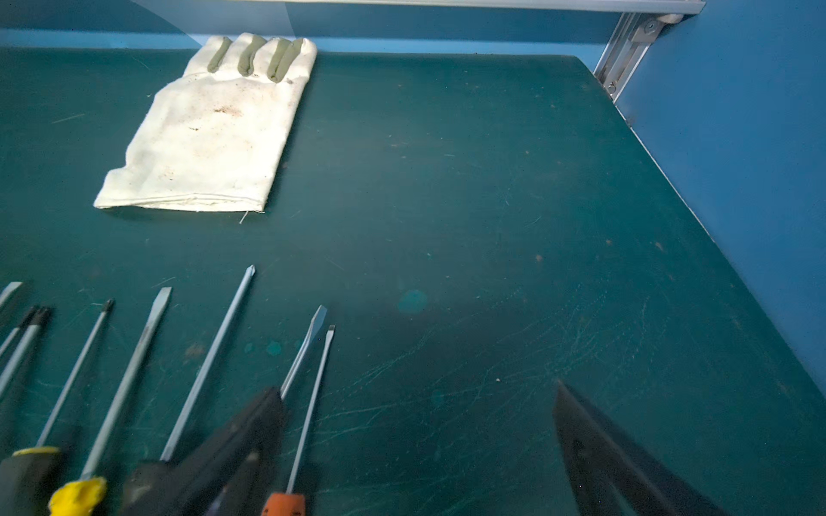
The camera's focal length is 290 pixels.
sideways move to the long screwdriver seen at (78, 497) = 14.6 cm left
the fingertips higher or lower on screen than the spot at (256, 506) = higher
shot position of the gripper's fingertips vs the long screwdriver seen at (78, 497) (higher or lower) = higher
